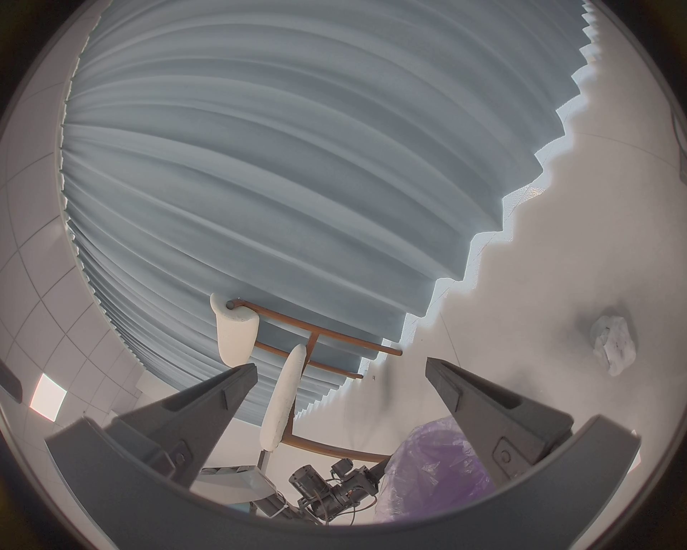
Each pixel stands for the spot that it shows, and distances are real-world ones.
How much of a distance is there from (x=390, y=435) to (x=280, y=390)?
1.517 feet

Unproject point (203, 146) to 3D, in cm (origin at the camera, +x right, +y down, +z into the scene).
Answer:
(-39.3, -36.2, 37.9)

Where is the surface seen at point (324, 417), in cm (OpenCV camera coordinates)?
(-14.0, 104.2, 116.1)

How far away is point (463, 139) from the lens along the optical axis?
379mm

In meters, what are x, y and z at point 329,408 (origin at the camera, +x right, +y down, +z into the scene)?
(-0.097, 0.940, 1.144)

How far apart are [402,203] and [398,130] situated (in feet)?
0.669

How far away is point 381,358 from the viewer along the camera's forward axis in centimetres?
90.0

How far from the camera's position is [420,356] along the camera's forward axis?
0.648 metres

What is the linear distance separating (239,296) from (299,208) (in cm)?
48.5

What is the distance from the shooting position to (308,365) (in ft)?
3.299

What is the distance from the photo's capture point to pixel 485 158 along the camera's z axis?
1.297 ft

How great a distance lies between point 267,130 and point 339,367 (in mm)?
1085

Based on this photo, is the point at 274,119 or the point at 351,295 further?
the point at 351,295

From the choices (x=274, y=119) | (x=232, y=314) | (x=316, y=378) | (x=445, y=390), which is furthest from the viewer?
(x=316, y=378)

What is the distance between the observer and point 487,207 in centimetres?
44.1

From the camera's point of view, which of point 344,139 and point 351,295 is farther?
point 351,295

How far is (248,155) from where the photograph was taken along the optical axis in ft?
1.349

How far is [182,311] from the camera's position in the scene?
2.763 ft

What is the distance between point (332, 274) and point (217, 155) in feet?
1.587

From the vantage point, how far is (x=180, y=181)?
0.470 m

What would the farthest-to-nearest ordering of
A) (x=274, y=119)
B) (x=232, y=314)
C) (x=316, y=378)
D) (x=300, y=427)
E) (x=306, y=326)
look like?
1. (x=300, y=427)
2. (x=316, y=378)
3. (x=306, y=326)
4. (x=232, y=314)
5. (x=274, y=119)

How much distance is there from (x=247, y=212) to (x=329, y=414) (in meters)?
1.328

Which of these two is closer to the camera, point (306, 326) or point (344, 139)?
point (344, 139)
